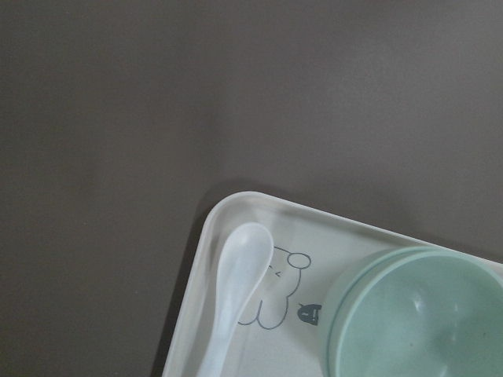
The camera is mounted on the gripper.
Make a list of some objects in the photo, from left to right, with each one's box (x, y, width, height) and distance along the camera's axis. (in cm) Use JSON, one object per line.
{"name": "white tray", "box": [163, 192, 268, 185], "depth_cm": 28.6}
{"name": "white spoon", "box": [196, 222, 78, 155], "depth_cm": 26.1}
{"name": "light green bowl", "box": [318, 246, 114, 131], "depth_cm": 23.8}
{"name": "light green bowl", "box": [329, 249, 174, 128], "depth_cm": 27.5}

